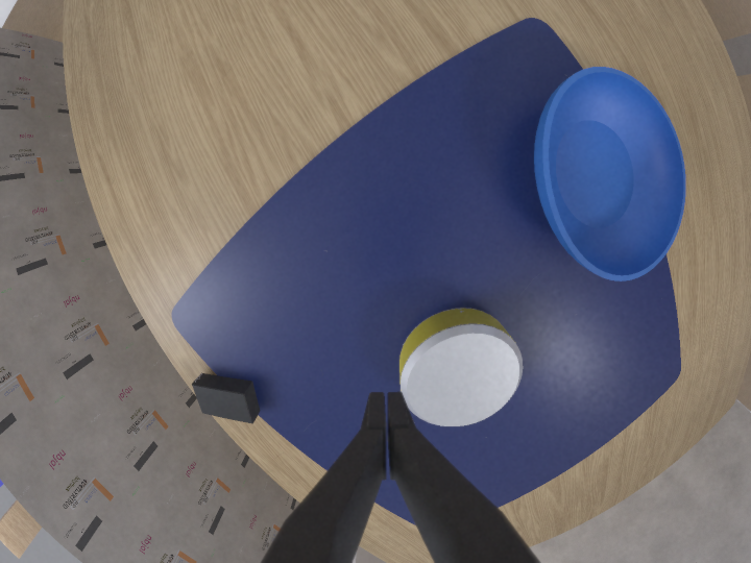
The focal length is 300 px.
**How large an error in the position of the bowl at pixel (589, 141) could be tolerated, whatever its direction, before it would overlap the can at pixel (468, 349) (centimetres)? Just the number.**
6

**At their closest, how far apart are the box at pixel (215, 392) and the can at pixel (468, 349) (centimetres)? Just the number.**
13

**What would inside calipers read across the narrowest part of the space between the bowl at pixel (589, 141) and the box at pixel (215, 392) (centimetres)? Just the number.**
25

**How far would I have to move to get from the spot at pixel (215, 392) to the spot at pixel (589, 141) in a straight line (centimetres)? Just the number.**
35

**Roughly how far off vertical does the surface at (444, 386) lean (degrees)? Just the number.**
90

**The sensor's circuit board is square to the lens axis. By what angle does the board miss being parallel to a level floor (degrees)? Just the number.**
17

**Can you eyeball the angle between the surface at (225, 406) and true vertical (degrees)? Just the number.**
90

